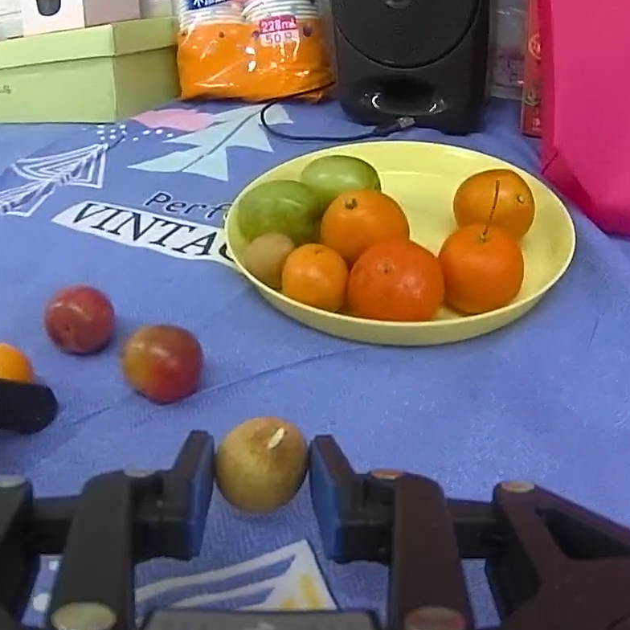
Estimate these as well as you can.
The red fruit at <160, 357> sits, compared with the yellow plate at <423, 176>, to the left in the photo.
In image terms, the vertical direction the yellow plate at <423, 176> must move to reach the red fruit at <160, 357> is down.
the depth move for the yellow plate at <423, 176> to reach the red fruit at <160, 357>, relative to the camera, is closer
